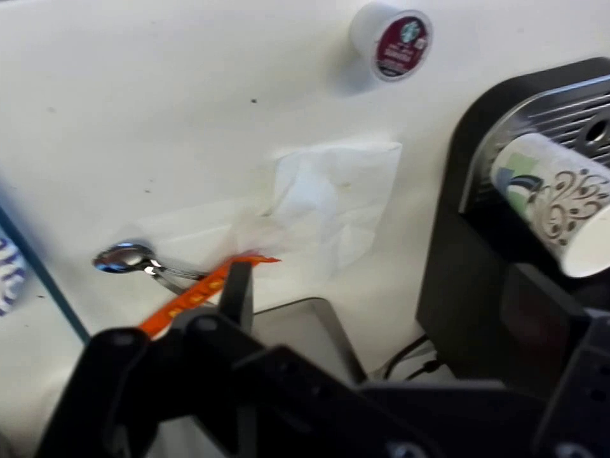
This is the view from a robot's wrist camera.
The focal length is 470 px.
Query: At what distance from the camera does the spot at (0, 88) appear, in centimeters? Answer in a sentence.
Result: Seen from the camera, the spot at (0, 88) lies at a depth of 29.1 centimeters.
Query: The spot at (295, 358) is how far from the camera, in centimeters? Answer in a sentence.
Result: The z-distance from the camera to the spot at (295, 358) is 9.5 centimeters.
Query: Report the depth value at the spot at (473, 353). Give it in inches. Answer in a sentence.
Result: From where the picture was taken, the spot at (473, 353) is about 20.9 inches away.
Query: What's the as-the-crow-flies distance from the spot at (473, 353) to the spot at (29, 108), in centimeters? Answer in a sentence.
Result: The distance separating the spot at (473, 353) and the spot at (29, 108) is roughly 48.9 centimeters.
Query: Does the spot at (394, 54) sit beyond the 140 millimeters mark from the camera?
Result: yes
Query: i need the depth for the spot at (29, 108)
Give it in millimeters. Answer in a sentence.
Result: The estimated depth of the spot at (29, 108) from the camera is 305 millimeters.
